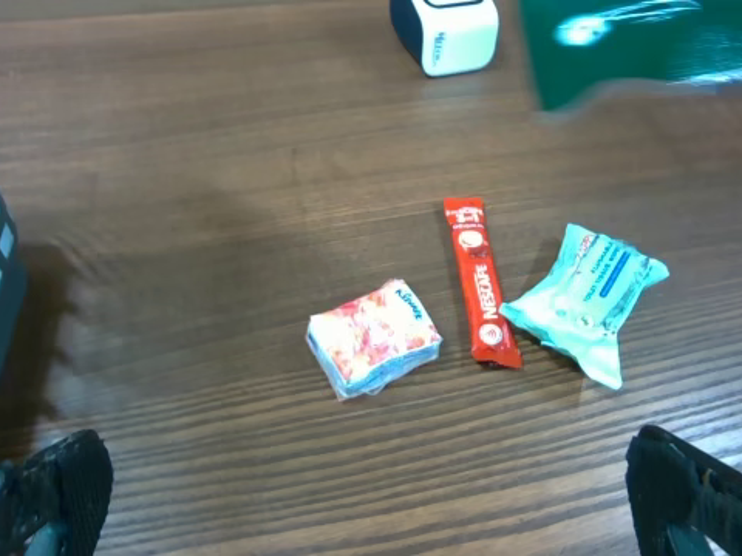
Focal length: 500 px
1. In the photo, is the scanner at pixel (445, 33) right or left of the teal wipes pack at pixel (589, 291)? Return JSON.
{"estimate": "left"}
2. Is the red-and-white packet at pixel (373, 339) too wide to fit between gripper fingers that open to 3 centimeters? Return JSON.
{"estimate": true}
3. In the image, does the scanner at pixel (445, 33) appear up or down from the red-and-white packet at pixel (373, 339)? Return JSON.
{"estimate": "up"}
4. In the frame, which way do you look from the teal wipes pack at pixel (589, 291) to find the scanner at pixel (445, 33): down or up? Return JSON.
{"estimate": "up"}
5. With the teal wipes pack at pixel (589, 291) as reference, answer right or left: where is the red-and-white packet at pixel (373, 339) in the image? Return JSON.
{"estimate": "left"}
